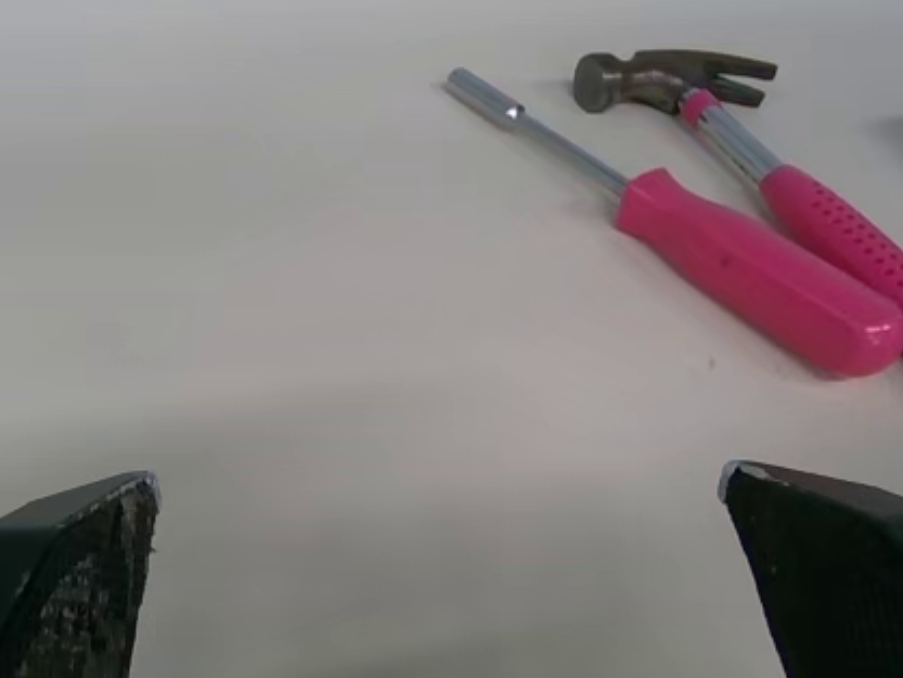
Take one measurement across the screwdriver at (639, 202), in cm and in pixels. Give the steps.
Physical span ~ 15.1 cm
Endpoints: (446, 85), (896, 359)
Span in pixels = sqrt((896 - 446)**2 + (359 - 85)**2) = 527 px
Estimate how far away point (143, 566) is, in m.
0.099
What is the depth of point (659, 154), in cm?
26.8
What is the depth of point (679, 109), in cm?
28.3
